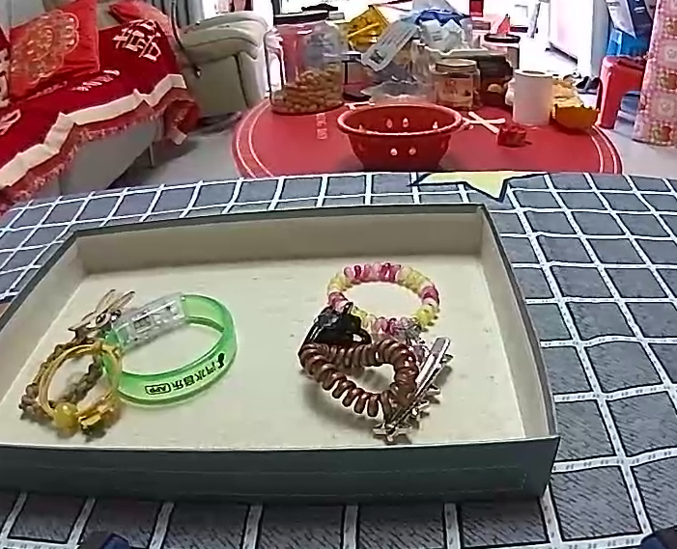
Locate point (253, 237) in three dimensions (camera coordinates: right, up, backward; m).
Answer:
(-0.057, 0.025, -0.397)

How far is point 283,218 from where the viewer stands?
1.287 feet

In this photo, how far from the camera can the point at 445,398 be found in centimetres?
27.1

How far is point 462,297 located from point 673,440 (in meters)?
0.15

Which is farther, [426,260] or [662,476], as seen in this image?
[426,260]

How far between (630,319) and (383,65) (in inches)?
41.20

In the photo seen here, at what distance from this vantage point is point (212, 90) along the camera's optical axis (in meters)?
2.48

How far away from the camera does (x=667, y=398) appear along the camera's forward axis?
256 mm

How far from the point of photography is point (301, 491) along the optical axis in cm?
21.9

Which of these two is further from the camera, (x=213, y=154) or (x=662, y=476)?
(x=213, y=154)

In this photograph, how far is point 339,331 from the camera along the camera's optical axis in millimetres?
294

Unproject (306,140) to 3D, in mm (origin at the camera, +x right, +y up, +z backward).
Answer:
(-58, 240, -1044)

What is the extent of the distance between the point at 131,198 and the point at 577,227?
1.300ft

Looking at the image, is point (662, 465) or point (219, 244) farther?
point (219, 244)

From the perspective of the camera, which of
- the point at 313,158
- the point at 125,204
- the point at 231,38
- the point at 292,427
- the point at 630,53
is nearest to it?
the point at 292,427

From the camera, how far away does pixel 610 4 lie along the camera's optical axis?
2739 millimetres

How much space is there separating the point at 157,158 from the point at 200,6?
1.30 m

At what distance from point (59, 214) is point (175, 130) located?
6.289ft

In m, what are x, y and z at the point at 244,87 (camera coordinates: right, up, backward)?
(-0.419, 0.840, -2.541)

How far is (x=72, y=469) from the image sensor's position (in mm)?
222

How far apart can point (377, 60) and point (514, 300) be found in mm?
1127

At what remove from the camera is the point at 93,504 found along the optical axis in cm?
23.3

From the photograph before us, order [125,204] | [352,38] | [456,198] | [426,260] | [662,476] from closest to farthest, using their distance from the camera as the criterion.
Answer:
[662,476] → [426,260] → [456,198] → [125,204] → [352,38]
